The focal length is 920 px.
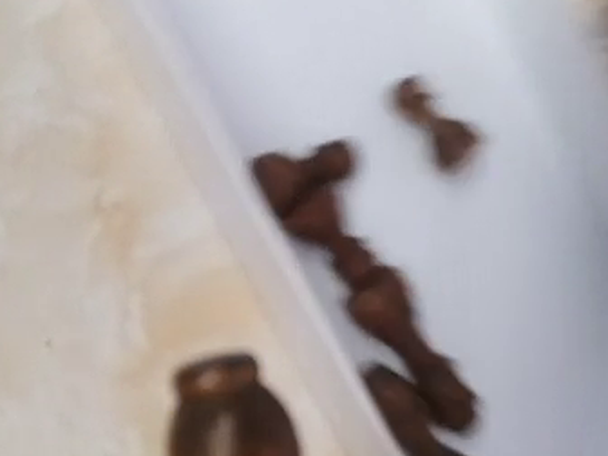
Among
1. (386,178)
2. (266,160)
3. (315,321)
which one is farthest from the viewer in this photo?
(386,178)

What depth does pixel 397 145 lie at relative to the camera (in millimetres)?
247

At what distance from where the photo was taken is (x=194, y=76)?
0.755 feet

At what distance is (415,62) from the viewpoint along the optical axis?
249 mm

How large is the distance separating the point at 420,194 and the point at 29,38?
0.361ft

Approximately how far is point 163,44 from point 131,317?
0.222 feet

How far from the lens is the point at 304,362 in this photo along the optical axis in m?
0.229

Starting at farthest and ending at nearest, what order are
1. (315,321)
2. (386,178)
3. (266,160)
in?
1. (386,178)
2. (266,160)
3. (315,321)

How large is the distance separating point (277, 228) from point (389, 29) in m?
0.064

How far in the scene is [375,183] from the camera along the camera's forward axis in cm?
24.4

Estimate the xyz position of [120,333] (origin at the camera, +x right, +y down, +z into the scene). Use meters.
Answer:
(-0.045, 0.026, 0.225)

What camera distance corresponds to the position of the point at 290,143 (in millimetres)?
237

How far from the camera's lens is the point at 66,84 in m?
0.222

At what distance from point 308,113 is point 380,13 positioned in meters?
0.036

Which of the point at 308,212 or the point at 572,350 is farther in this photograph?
the point at 572,350

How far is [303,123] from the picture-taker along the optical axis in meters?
0.238

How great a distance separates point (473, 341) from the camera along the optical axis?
9.86 inches

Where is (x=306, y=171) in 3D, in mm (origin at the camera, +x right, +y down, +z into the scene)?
(1, -14, 228)

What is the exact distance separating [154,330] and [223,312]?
0.018m

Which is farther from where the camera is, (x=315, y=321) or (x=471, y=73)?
(x=471, y=73)

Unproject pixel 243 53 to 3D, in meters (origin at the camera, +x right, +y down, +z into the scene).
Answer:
(-0.016, -0.045, 0.234)

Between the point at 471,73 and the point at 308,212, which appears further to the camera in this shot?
the point at 471,73
